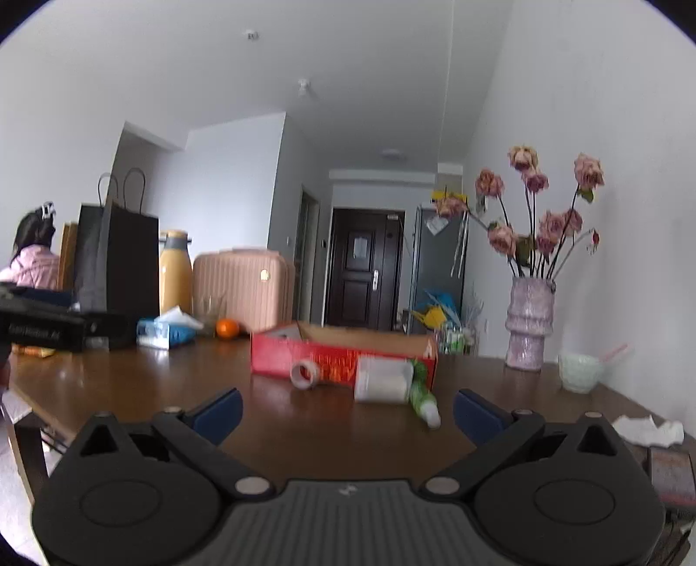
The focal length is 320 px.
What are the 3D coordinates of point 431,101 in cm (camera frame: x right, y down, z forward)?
(74.8, -197.3, 246.4)

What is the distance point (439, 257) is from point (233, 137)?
2668mm

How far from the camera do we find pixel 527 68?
3.444 feet

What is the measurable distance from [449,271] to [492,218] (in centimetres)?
119.0

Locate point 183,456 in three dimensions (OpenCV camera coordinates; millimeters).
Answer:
(-40, 34, 64)

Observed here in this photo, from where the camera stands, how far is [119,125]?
2183 millimetres

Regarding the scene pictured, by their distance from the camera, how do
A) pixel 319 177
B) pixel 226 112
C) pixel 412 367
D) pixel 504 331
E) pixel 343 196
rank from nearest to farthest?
pixel 412 367 → pixel 504 331 → pixel 226 112 → pixel 319 177 → pixel 343 196

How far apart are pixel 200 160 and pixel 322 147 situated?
1608mm

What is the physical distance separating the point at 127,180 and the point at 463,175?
4.493 metres

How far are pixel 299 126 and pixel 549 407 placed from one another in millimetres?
3801

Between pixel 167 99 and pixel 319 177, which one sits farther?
pixel 319 177

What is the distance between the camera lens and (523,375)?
688 millimetres

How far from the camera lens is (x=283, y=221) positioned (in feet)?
11.332

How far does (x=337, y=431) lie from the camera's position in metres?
0.375

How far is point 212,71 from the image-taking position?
2061 mm

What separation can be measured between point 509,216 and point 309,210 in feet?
10.738

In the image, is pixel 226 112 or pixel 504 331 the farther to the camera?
pixel 226 112

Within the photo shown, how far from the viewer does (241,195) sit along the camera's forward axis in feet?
10.236

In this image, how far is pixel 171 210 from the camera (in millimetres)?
3306

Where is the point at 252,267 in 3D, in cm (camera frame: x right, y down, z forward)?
(-27.7, -13.4, 88.1)

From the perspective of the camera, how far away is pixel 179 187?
3.268 m

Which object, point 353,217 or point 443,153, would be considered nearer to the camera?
point 443,153

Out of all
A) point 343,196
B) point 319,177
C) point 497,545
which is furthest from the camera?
point 343,196
